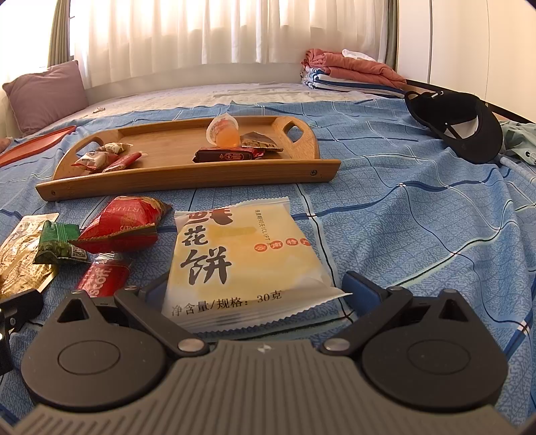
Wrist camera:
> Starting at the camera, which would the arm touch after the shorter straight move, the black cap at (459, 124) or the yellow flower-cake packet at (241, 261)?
the yellow flower-cake packet
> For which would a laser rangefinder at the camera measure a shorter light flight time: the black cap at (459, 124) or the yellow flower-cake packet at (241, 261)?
the yellow flower-cake packet
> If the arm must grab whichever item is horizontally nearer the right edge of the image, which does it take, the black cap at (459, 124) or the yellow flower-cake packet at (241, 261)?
the black cap
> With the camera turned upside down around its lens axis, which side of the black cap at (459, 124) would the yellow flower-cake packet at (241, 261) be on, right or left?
right
